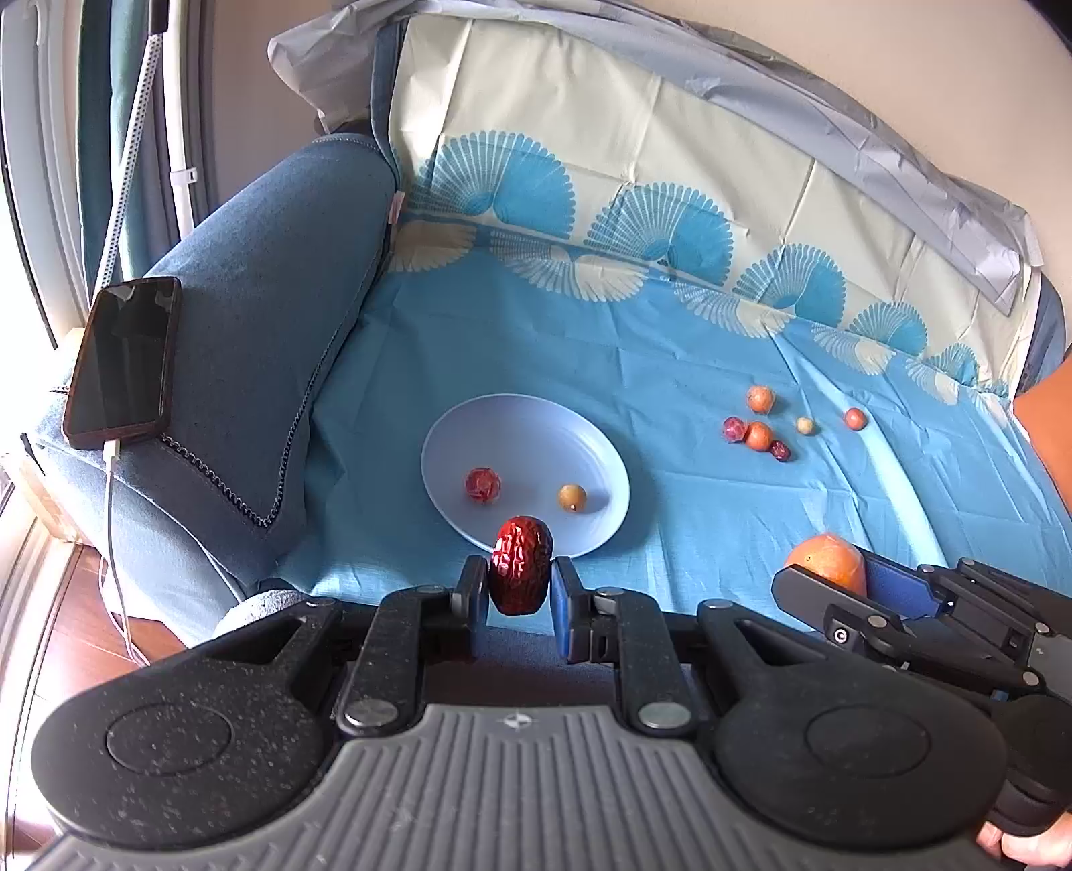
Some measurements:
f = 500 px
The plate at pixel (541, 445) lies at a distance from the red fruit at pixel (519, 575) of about 36.6 cm.
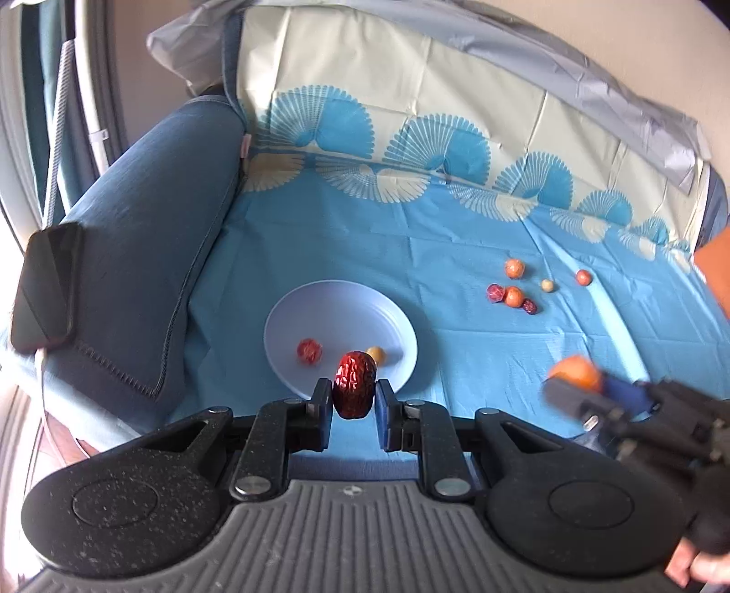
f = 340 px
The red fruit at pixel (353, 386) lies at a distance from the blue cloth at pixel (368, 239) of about 48.7 cm.
